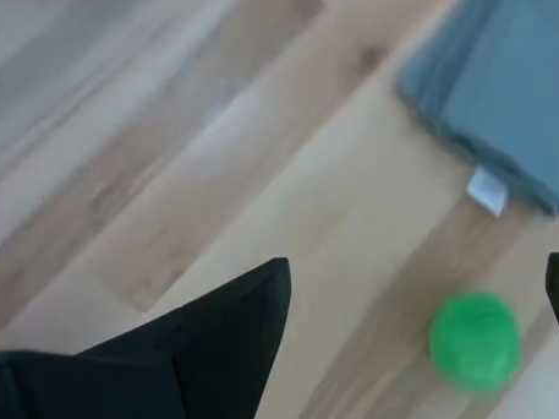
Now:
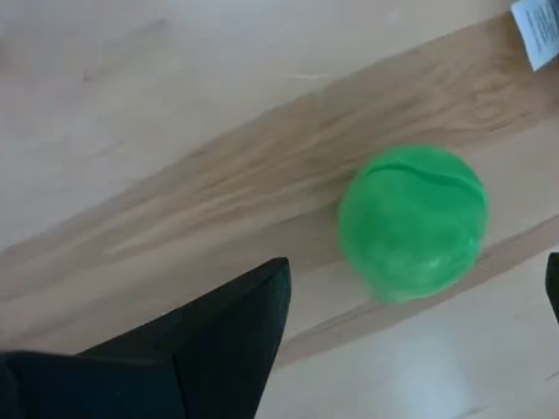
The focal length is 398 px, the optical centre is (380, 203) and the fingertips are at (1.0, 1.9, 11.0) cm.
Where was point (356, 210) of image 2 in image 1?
[442, 354]
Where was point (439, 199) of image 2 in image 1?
[483, 327]
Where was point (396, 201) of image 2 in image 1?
[461, 340]
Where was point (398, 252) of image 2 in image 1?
[476, 369]
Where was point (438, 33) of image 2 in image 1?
[434, 225]
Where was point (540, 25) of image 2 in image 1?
[488, 186]
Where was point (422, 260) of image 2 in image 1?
[491, 365]
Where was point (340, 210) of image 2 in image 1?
[430, 351]
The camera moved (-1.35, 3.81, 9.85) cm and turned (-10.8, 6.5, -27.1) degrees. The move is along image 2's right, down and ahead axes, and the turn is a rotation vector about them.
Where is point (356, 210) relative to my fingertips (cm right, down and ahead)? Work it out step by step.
Same point in image 1: (442, 354)
Lens distortion: small
With the camera's turn undone = (442, 354) rotated by (10.8, -6.5, 27.1) degrees = (341, 276)
Shift in y = 276 - 210 = 66 px
Pixels from centre = 276 - 203 = 73 px
Depth = (focal length × move down - pixels from centre × move ahead) / shift = (398 × 3.81 - 73 × 9.85) / 66 = (1516.38 - 719.05) / 66 = 797.33 / 66 = 12.1 cm
Right of the camera = (x - centre x) × depth / focal length = (356 - 380) × 12.1 / 398 = -0.7 cm
Down from the camera = (y - centre y) × depth / focal length = (210 - 203) × 12.1 / 398 = 0.2 cm
From the fingertips = (right, down, depth) - fingertips = (-0.7, 0.2, 12.1) - (1.0, 1.9, 11.0) = (-1.7, -1.7, 1.1) cm
Is that point where the fingertips would close? no
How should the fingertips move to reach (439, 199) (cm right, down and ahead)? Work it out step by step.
Same point in image 1: (483, 327)
Lens distortion: small
With the camera's turn undone = (483, 327) rotated by (10.8, -6.5, 27.1) degrees = (388, 270)
Shift in y = 270 - 199 = 71 px
Pixels from centre = 270 - 203 = 67 px
Depth = (focal length × move down - pixels from centre × move ahead) / shift = (398 × 3.81 - 67 × 9.85) / 71 = (1516.38 - 659.95) / 71 = 856.43 / 71 = 12.1 cm
Right of the camera = (x - centre x) × depth / focal length = (439 - 380) × 12.1 / 398 = 1.8 cm
Down from the camera = (y - centre y) × depth / focal length = (199 - 203) × 12.1 / 398 = -0.1 cm
From the fingertips = (right, down, depth) - fingertips = (1.8, -0.1, 12.1) - (1.0, 1.9, 11.0) = (0.8, -2.0, 1.1) cm
Is that point where the fingertips would close? no
